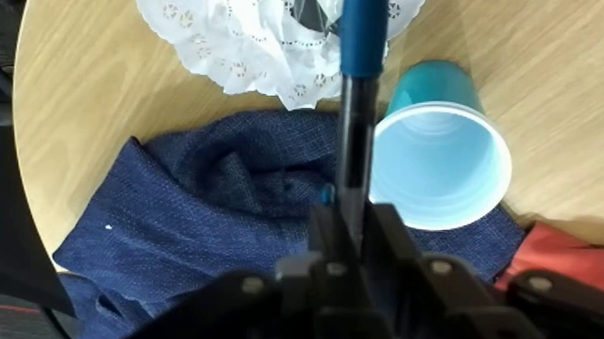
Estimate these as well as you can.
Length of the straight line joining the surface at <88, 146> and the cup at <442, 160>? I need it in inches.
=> Straight line: 13.9 in.
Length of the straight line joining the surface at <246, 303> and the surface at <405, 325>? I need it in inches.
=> Straight line: 1.6 in.
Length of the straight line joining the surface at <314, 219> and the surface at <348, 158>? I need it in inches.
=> Straight line: 0.7 in.
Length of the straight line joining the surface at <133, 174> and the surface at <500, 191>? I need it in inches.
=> Straight line: 12.7 in.
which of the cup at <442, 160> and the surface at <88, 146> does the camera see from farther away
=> The surface at <88, 146> is more distant.
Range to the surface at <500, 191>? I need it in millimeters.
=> Estimated at 406 mm.
